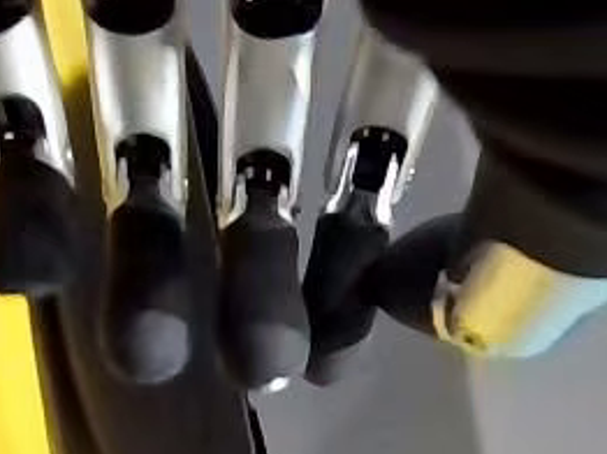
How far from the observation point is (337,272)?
126mm

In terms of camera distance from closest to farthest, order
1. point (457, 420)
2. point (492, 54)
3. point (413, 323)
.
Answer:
point (492, 54) → point (413, 323) → point (457, 420)

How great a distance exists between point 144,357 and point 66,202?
1.04 inches

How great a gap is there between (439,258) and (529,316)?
1.7 centimetres

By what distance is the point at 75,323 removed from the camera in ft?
0.535

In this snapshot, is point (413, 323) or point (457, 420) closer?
point (413, 323)

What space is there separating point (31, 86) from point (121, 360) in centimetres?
4.2

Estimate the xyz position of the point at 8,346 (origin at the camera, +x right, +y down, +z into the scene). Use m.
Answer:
(-0.065, 0.026, 0.151)

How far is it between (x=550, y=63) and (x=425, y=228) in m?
0.061

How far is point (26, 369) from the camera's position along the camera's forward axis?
15.8 cm

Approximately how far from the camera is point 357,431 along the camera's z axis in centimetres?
70.3

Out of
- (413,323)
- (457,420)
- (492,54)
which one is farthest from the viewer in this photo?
(457,420)

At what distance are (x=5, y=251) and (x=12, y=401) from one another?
0.208 feet

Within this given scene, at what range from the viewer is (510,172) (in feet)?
0.269

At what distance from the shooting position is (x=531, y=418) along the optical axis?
699mm

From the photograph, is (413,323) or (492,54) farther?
(413,323)

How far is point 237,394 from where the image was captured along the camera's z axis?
0.175m

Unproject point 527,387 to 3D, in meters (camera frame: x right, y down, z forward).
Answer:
(0.214, 0.157, 0.706)

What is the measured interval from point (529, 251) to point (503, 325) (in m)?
0.018

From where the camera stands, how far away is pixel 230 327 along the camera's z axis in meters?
0.109

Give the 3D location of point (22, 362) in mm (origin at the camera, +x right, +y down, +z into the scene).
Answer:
(-64, 31, 156)

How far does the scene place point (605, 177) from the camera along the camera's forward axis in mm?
73
